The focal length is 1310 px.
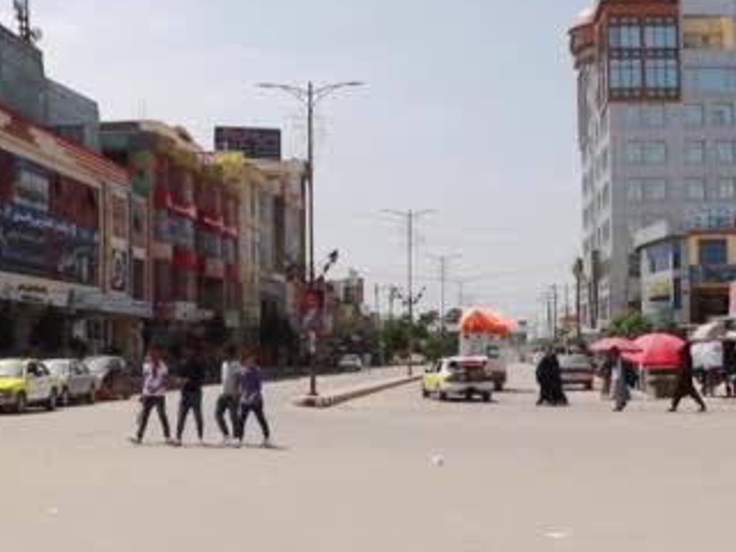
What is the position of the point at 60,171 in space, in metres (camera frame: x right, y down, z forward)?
(-14.89, -5.08, 64.58)

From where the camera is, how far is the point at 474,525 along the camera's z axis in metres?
11.7

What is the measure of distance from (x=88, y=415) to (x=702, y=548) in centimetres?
2591

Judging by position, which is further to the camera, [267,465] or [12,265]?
[12,265]

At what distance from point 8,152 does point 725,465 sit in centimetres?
4577

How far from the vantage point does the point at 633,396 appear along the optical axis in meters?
44.8

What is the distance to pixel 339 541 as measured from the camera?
10.8 metres

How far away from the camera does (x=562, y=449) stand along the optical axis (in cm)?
2081

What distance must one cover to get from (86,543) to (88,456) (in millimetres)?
9313

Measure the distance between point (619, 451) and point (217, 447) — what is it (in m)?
6.57

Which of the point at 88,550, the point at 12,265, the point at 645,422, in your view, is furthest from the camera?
the point at 12,265

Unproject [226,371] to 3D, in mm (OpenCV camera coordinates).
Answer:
(-2428, 1644, 22722)

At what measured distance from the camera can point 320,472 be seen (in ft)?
55.9

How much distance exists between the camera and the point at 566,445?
21846 millimetres

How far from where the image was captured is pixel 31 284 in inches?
2342

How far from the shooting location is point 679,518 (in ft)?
39.7

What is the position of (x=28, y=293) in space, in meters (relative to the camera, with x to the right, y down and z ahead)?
(-14.98, 0.77, 58.80)

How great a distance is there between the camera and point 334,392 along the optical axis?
49340 mm

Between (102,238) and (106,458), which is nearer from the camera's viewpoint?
(106,458)

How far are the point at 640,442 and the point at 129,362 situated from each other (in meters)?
55.2

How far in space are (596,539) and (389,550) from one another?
1.81 meters

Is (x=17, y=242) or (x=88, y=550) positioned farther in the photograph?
(x=17, y=242)

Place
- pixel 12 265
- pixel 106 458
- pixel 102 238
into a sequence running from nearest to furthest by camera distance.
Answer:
pixel 106 458 < pixel 12 265 < pixel 102 238
